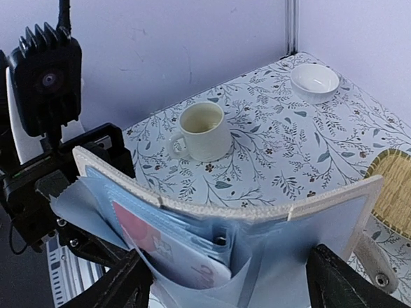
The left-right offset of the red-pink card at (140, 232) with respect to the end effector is 1.3 in left.
